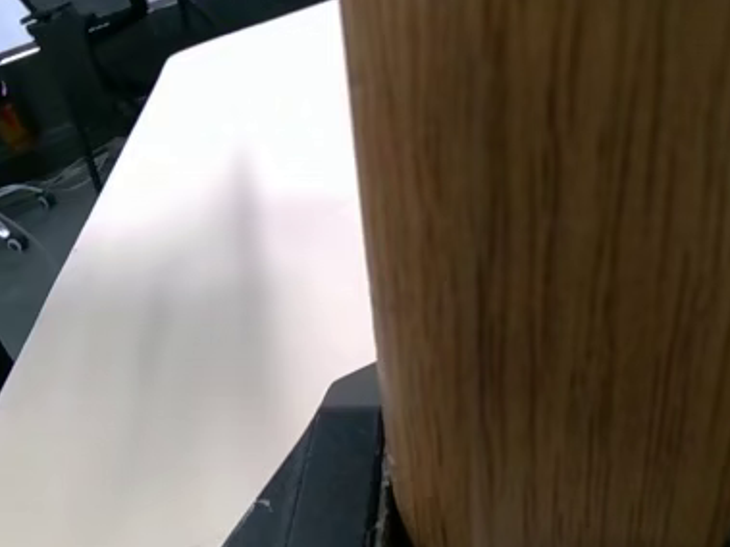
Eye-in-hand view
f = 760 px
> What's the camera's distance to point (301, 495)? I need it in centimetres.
6.5 centimetres
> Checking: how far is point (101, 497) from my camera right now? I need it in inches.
8.5 inches
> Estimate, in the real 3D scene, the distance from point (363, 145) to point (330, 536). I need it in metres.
0.031 metres
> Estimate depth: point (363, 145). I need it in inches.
2.0 inches
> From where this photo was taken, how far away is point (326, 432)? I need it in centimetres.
7.2 centimetres
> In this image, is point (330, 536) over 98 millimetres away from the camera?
No
